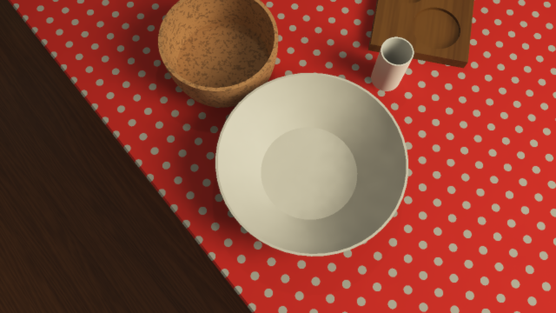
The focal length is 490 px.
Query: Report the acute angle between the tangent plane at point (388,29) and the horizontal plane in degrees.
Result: Approximately 0°.
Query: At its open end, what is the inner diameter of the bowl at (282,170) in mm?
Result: Approximately 165 mm.
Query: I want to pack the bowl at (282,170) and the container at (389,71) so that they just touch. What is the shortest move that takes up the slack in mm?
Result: Approximately 31 mm.
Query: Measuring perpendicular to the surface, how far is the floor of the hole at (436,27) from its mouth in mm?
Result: Approximately 4 mm.
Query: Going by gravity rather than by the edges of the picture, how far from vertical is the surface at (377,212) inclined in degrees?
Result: Approximately 41°.
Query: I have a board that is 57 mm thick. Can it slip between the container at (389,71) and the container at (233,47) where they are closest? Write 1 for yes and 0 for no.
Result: 1
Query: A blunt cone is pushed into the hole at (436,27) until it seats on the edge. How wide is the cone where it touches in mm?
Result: Approximately 50 mm.
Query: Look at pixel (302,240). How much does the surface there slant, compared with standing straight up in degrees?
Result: Approximately 43°.
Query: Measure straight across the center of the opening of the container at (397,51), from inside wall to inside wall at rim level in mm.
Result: Approximately 28 mm.
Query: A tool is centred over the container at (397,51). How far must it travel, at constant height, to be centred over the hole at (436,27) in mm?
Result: Approximately 75 mm.
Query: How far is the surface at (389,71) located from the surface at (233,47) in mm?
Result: Approximately 164 mm.
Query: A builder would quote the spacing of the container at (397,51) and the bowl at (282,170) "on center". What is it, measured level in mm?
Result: Approximately 131 mm.
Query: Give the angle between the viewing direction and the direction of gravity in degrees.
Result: Approximately 19°.
